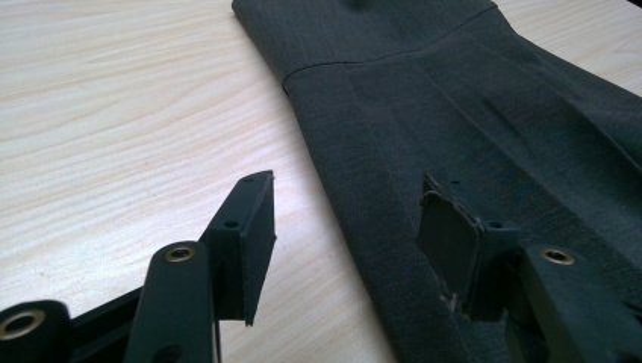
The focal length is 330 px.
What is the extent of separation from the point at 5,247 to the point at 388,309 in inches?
7.15

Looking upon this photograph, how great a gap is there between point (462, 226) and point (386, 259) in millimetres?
87

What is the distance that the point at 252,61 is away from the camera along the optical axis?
10.03 inches

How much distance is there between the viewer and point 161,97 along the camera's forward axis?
8.70 inches

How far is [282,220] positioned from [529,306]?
0.13 meters

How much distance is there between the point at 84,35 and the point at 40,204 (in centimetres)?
15.3

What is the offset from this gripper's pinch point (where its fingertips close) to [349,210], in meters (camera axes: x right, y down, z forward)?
(0.005, 0.008, 0.062)

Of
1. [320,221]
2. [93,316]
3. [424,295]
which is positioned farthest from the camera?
[320,221]

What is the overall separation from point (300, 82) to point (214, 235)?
0.557 ft

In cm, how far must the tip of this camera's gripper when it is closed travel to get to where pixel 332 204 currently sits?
6.8

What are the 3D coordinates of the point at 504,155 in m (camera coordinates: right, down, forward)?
(0.118, -0.017, 0.210)

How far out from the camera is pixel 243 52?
0.26m

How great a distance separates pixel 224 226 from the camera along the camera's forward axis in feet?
0.25

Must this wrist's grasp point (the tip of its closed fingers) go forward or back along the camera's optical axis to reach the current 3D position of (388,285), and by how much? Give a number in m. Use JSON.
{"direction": "forward", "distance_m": 0.043}

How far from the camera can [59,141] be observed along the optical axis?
0.19 meters

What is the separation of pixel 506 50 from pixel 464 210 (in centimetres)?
24.6

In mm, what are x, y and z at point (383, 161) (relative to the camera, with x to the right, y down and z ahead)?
(36, -12, 191)

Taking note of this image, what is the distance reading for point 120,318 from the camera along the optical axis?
0.07 m

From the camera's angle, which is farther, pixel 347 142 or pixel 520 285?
pixel 347 142

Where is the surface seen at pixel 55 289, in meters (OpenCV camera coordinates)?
(-0.119, 0.048, 0.146)

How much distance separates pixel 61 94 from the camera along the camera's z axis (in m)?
0.21

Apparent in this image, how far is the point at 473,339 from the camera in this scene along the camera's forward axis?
0.440 feet

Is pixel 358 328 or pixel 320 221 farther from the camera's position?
pixel 320 221

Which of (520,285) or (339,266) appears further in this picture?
(339,266)

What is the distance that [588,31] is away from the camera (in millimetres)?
353

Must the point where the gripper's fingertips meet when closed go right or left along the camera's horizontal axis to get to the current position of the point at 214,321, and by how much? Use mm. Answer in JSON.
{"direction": "left", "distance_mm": 28}

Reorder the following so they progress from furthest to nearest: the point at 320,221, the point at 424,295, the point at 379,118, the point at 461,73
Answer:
1. the point at 461,73
2. the point at 379,118
3. the point at 320,221
4. the point at 424,295
